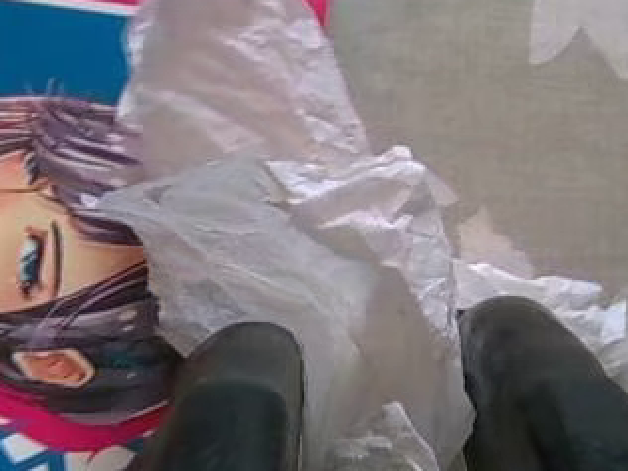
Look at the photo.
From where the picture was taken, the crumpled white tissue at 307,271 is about 0.110 metres away.
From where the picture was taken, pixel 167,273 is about 0.113 metres away.
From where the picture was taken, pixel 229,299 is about 0.109 metres away.
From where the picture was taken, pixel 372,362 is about 0.101 metres away.
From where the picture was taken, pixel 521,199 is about 0.133 metres away.
